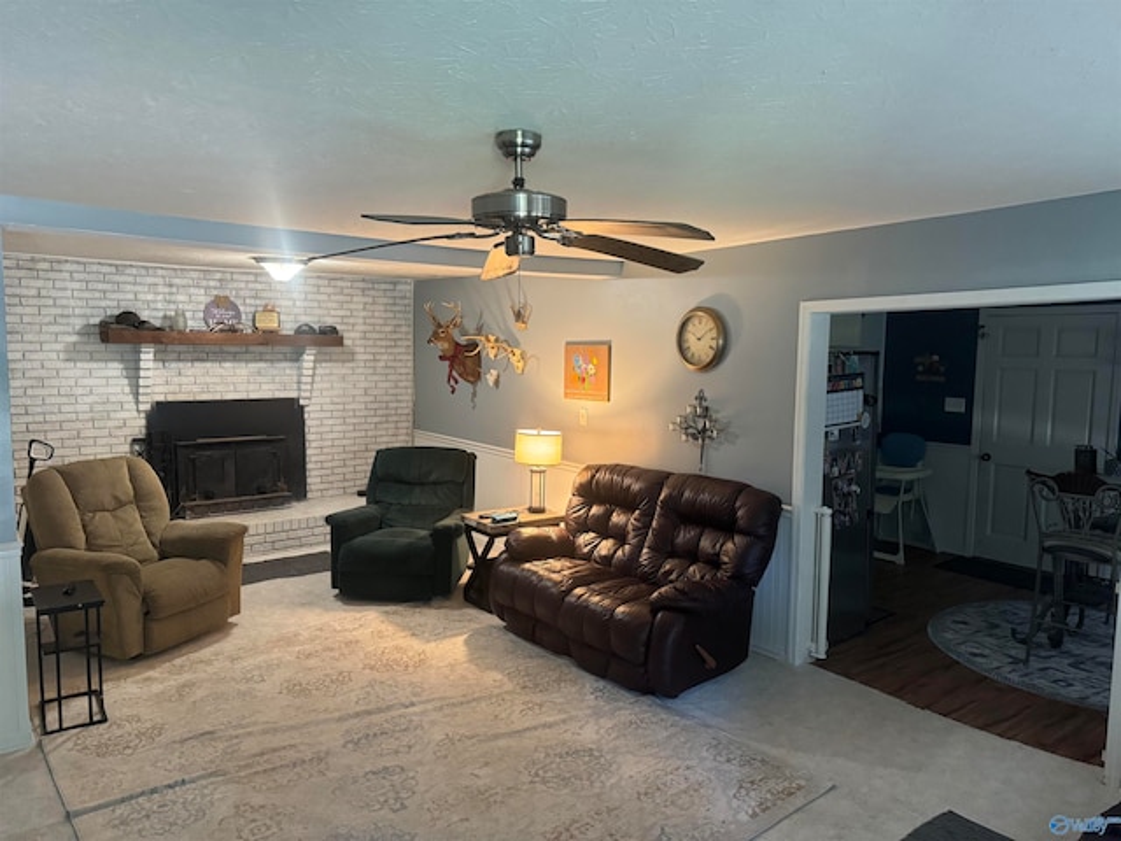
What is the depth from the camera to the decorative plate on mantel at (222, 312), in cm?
615.2
